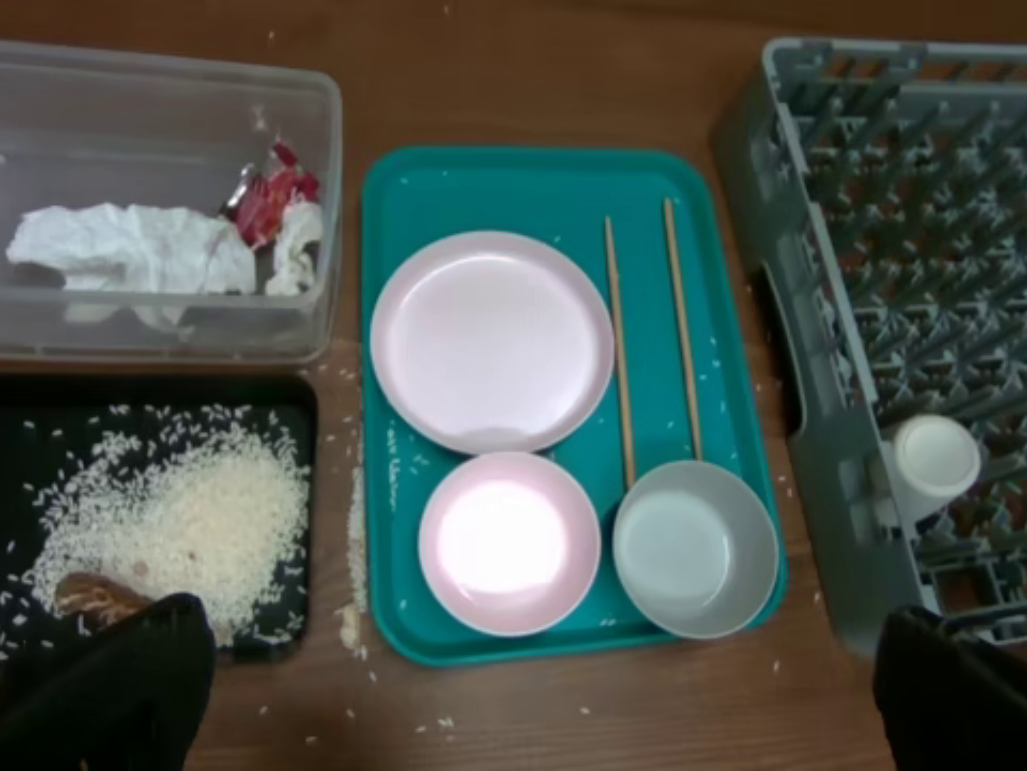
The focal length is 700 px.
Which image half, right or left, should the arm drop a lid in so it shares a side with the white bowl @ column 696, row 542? right
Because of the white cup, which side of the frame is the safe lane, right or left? left
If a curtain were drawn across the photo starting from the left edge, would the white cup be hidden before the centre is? no
